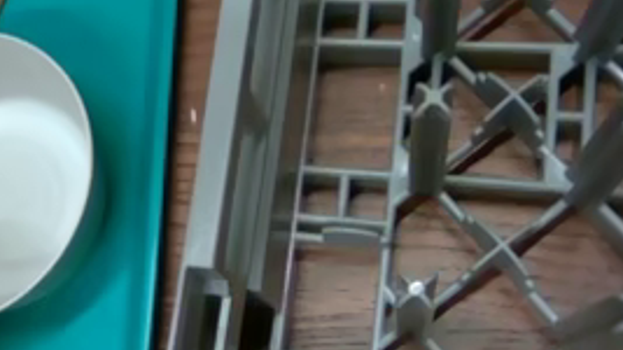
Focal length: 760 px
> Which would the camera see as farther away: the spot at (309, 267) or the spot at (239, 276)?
the spot at (309, 267)
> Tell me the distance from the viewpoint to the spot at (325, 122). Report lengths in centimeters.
~31.7cm
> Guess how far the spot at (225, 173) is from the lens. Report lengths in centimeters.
~21.0cm
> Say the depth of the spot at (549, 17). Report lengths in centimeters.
~30.5cm
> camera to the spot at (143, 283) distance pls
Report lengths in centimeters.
~30.0cm
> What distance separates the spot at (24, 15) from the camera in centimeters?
~34.9cm
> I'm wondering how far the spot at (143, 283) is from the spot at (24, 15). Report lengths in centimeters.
~14.7cm
